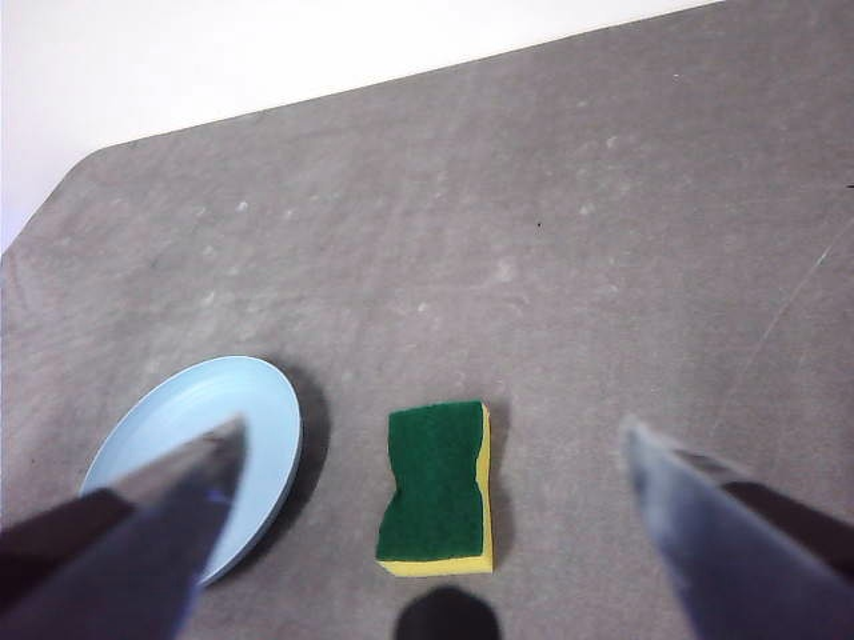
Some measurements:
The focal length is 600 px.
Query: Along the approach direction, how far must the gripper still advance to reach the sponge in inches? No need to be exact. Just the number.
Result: 7
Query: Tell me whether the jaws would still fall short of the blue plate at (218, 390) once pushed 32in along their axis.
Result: no
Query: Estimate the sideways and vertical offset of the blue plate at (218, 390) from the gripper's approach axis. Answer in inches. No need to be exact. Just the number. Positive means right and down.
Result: (-7, 7)
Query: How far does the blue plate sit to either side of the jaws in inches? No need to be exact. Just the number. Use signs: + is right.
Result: -7
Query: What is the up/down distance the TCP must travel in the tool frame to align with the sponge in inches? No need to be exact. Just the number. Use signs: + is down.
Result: 7
